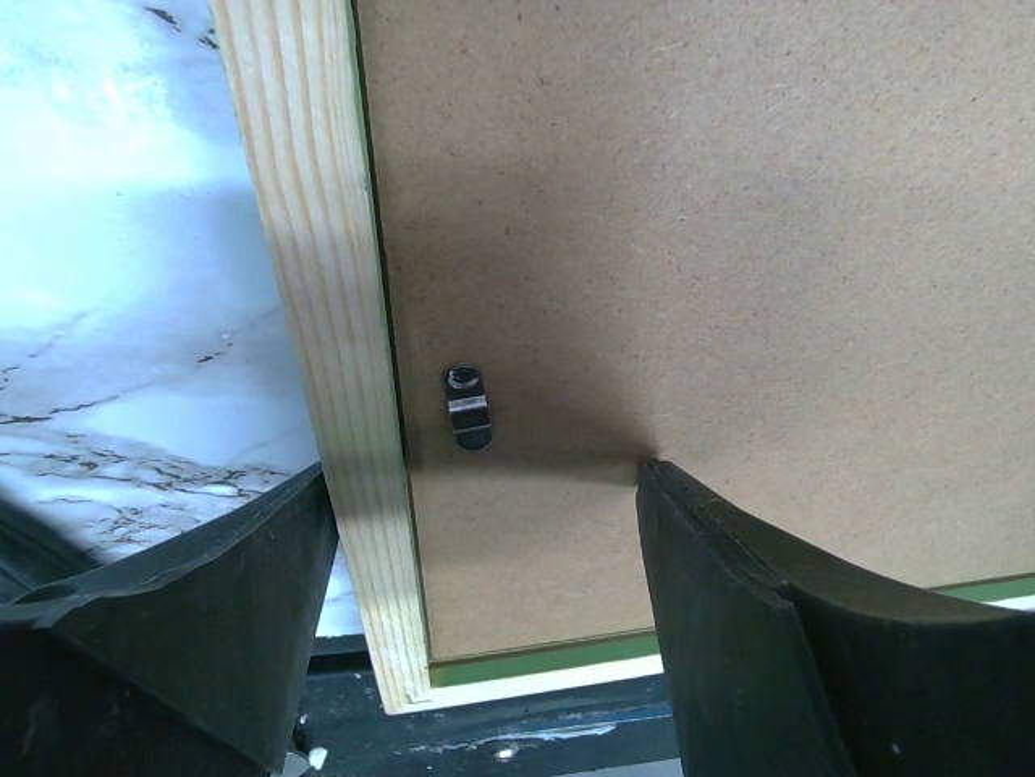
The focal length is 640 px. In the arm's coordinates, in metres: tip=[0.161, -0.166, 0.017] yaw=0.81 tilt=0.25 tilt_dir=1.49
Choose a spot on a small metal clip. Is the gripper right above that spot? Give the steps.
Small metal clip: pixel (464, 387)
Where the gripper would land: (494, 476)
Gap right in the image: about -0.006 m
Gap up in the image: about 0.029 m
Image right, in the arm's axes = (cos(yaw), sin(yaw)) = (cos(0.81), sin(0.81)) = (0.689, 0.724)
Image up, in the arm's axes = (-sin(yaw), cos(yaw)) = (-0.724, 0.689)
Move = gap right * image right + gap up * image up = -0.006 * (0.689, 0.724) + 0.029 * (-0.724, 0.689) = (-0.025, 0.016) m
Goal = tip + move = (0.161, -0.166) + (-0.025, 0.016) = (0.136, -0.150) m
Length of the move = sqrt((-0.025)^2 + 0.016^2) = 0.030 m
Lined up (within 0.02 m)? 0.030 >= 0.02, so no
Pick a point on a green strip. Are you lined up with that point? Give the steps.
Green strip: pixel (576, 654)
Where the gripper would land: (494, 476)
Gap right in the image: about 0.021 m
Gap up in the image: about -0.078 m
Image right, in the arm's axes = (cos(yaw), sin(yaw)) = (cos(0.81), sin(0.81)) = (0.689, 0.724)
Image up, in the arm's axes = (-sin(yaw), cos(yaw)) = (-0.724, 0.689)
Move = gap right * image right + gap up * image up = 0.021 * (0.689, 0.724) + (-0.078) * (-0.724, 0.689) = (0.071, -0.039) m
Goal = tip + move = (0.161, -0.166) + (0.071, -0.039) = (0.232, -0.205) m
Length of the move = sqrt(0.071^2 + (-0.039)^2) = 0.081 m
Lined up (within 0.02 m)? 0.081 >= 0.02, so no
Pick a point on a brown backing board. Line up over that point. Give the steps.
Brown backing board: pixel (717, 235)
Where the gripper would land: (494, 476)
Gap right in the image: about 0.044 m
Gap up in the image: about 0.057 m
Image right, in the arm's axes = (cos(yaw), sin(yaw)) = (cos(0.81), sin(0.81)) = (0.689, 0.724)
Image up, in the arm's axes = (-sin(yaw), cos(yaw)) = (-0.724, 0.689)
Move = gap right * image right + gap up * image up = 0.044 * (0.689, 0.724) + 0.057 * (-0.724, 0.689) = (-0.011, 0.071) m
Goal = tip + move = (0.161, -0.166) + (-0.011, 0.071) = (0.150, -0.095) m
Length of the move = sqrt((-0.011)^2 + 0.071^2) = 0.072 m
Already lined up (within 0.02 m)? 0.072 >= 0.02, so no
